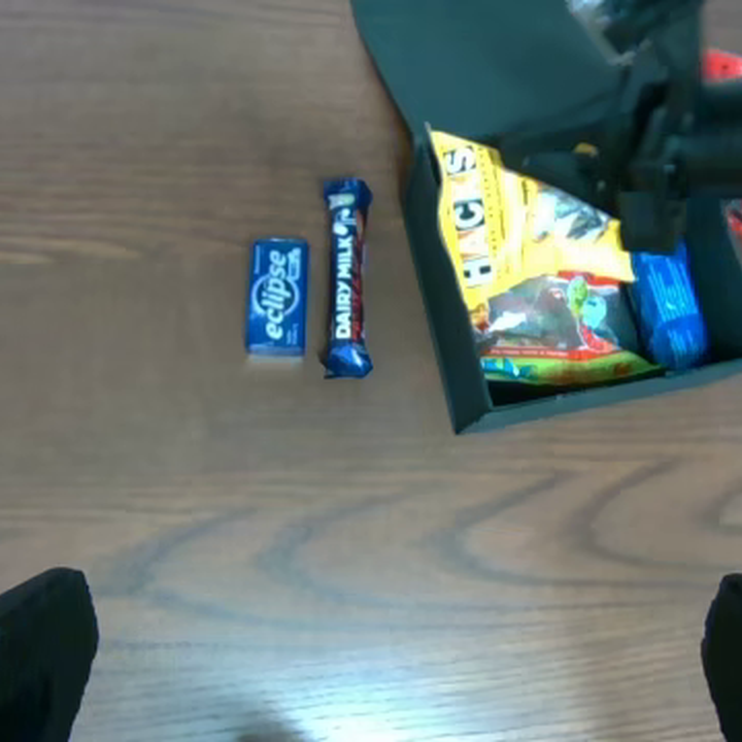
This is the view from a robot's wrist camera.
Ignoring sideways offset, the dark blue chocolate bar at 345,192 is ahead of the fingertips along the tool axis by 16 inches.
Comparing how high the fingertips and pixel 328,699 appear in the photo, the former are higher.
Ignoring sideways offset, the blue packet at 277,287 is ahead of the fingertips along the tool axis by 14 inches.
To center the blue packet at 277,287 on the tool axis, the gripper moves 3 inches to the left and 3 inches down.
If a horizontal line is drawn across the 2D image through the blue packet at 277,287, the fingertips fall below it.
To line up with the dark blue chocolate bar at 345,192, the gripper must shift left.
